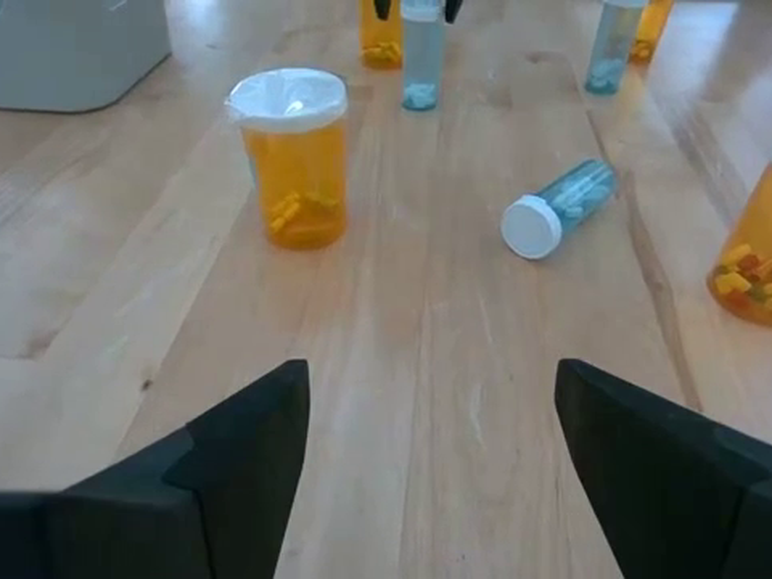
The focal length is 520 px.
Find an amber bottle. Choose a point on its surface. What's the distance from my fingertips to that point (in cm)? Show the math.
Where the fingertips would meet: pixel (437, 386), depth ≈ 11.0 cm
Amber bottle: pixel (291, 153), depth ≈ 19.9 cm
Ahead = object depth − fingertip depth = 19.9 − 11.0 = 8.9 cm
Right of the fingertips ≈ -4.7 cm
Down from the fingertips ≈ -7.3 cm
Straight-line distance = √(ahead² + right² + down²) = √(8.9² + (-4.7)² + (-7.3)²) = 12.4 cm
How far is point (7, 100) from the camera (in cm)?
32.7
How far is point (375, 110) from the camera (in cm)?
33.4
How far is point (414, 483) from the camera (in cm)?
15.9
